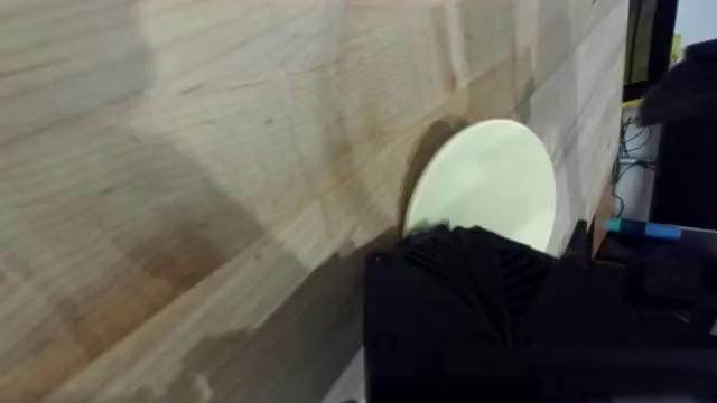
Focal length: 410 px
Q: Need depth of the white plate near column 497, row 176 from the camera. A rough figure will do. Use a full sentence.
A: Along the camera's viewing axis, the white plate near column 497, row 176 is 188 millimeters out.
